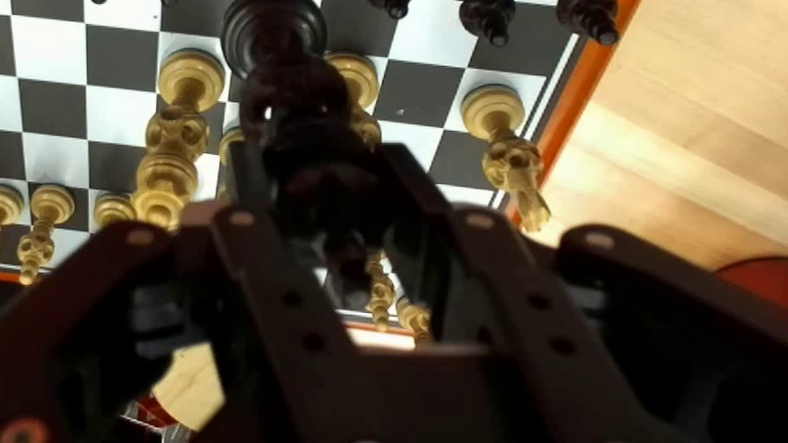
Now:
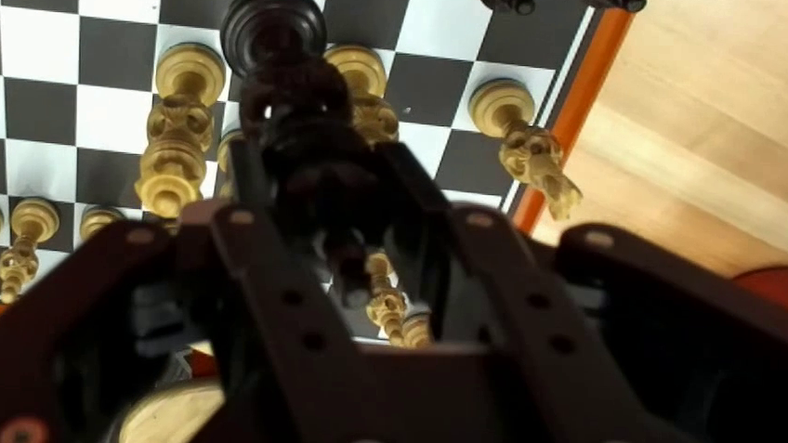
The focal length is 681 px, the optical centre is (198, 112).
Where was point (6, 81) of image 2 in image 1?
[20, 81]
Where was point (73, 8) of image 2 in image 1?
[79, 18]
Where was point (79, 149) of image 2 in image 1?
[90, 143]
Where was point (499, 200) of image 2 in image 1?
[491, 194]
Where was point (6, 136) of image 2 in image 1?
[22, 129]
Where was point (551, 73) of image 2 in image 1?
[542, 80]
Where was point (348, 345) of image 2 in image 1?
on the gripper
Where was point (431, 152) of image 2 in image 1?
[424, 152]
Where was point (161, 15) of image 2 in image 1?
[162, 23]
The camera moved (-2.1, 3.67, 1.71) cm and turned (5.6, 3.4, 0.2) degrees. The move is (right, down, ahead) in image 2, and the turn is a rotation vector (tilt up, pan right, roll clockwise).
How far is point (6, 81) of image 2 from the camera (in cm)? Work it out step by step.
In image 1: (20, 81)
Lens distortion: small
With the camera's turn undone = (20, 81) rotated by (-5.6, -3.4, -0.2) degrees = (-24, 148)
Parallax in y = 148 - 81 = 67 px
Pixels from centre = 148 - 112 = 36 px
Depth = (focal length * move down - pixels from centre * move ahead) / parallax = (681 * 3.67 - 36 * 1.71) / 67 = (2499.27 - 61.56) / 67 = 2437.71 / 67 = 36.4 cm
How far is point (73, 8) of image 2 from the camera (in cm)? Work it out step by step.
In image 1: (79, 18)
Lens distortion: small
With the camera's turn undone = (79, 18) rotated by (-5.6, -3.4, -0.2) degrees = (38, 85)
Parallax in y = 85 - 8 = 77 px
Pixels from centre = 85 - 112 = -27 px
Depth = (focal length * move down - pixels from centre * move ahead) / parallax = (681 * 3.67 - (-27) * 1.71) / 77 = (2499.27 - (-46.17)) / 77 = 2545.44 / 77 = 33.1 cm
